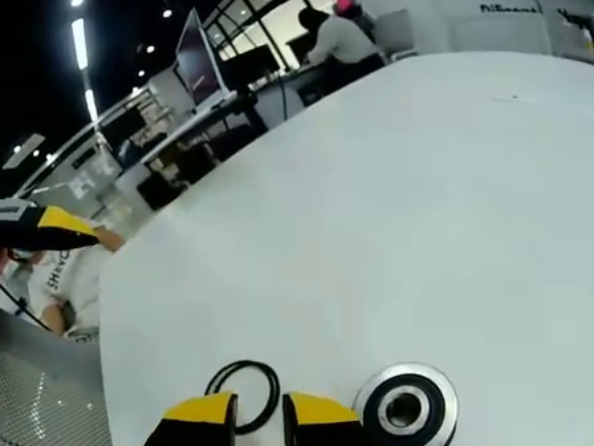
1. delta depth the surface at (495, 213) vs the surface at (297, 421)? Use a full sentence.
Along the optical axis, the surface at (495, 213) lies beyond the surface at (297, 421) by 8.9 centimeters.
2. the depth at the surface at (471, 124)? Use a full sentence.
The surface at (471, 124) is at a depth of 27.4 centimeters.
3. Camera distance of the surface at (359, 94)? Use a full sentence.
The range from the camera to the surface at (359, 94) is 58.6 centimeters.
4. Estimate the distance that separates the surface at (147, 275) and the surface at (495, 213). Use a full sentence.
The straight-line distance between the surface at (147, 275) and the surface at (495, 213) is 35.3 centimeters.
